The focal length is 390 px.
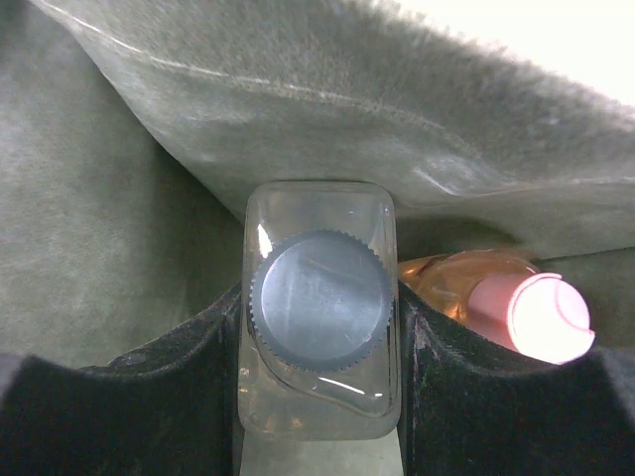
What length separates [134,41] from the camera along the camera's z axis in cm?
8.6

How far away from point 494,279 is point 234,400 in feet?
0.320

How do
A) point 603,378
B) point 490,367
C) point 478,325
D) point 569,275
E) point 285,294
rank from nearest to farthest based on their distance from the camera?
point 603,378, point 490,367, point 285,294, point 478,325, point 569,275

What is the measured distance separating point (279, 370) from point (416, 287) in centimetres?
7.5

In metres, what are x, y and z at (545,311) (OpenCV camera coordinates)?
(0.072, 0.022, 0.125)

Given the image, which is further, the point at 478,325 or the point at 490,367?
the point at 478,325

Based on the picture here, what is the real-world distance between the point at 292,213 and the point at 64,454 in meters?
0.093

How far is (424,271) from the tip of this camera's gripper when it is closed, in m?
0.046

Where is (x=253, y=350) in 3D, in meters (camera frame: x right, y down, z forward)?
(-0.021, 0.032, 0.117)

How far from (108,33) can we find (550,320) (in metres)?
0.146

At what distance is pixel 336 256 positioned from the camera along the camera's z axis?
0.108 m

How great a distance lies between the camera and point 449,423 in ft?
0.256

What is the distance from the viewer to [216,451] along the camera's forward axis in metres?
0.094

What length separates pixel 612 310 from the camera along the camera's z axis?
0.144 meters

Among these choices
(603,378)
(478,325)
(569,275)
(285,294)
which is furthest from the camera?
(569,275)

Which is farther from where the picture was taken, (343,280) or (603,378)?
(343,280)

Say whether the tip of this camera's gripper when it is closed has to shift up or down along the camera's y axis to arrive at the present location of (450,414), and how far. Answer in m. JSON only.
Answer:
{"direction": "down", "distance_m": 0.018}

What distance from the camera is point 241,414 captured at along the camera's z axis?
11.4cm

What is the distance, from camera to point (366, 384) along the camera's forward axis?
11.7 centimetres

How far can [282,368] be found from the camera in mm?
116

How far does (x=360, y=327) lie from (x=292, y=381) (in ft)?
0.096

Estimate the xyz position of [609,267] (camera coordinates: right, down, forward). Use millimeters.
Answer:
(110, 9, 148)

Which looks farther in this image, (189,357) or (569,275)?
(569,275)

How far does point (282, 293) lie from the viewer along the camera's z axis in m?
0.106

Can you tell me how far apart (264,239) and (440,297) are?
0.075 meters

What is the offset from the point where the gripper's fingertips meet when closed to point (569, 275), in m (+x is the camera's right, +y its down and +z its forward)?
(0.105, -0.002, 0.013)

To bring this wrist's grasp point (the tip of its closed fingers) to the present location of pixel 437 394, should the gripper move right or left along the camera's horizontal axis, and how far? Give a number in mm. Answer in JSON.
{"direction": "right", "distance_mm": 27}
